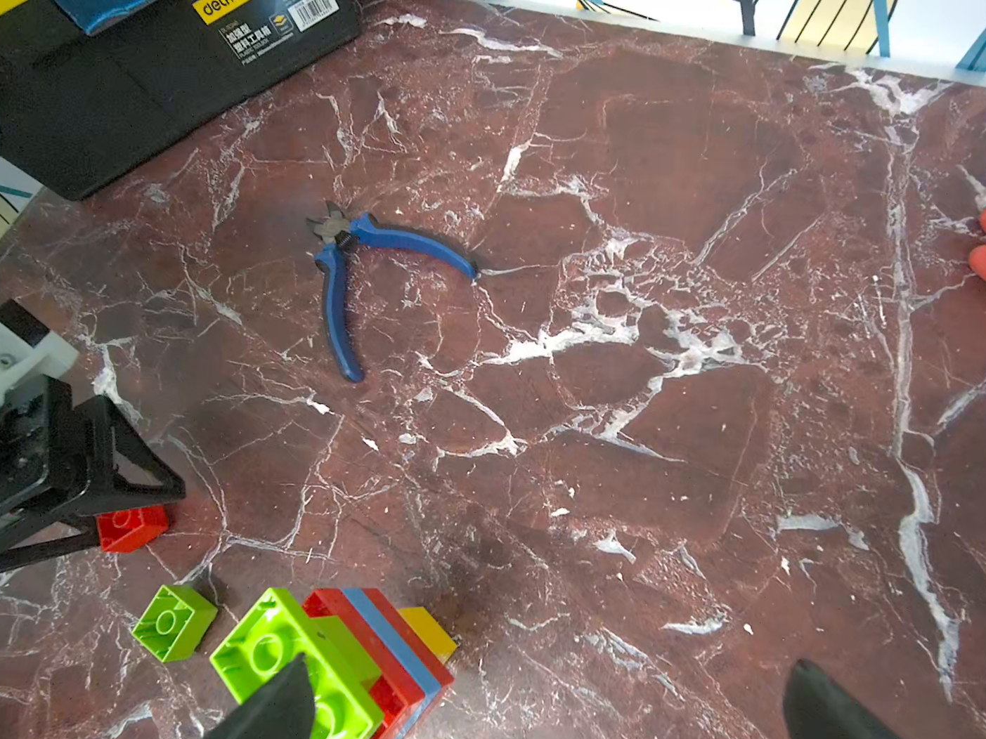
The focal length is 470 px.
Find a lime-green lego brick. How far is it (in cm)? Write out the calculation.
Position in the image: (179, 616)
Edge pixels: (148, 606), (199, 640)
Size in the image = √((199 - 148)² + (640 - 606)²) = 61 px
Physical size ≈ 4.1 cm
Depth = focal length × physical size / size in the image = 470 × 4.1 / 61 = 31.6 cm
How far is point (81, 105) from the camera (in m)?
0.403
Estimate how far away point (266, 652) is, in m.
0.180
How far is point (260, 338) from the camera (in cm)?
38.2
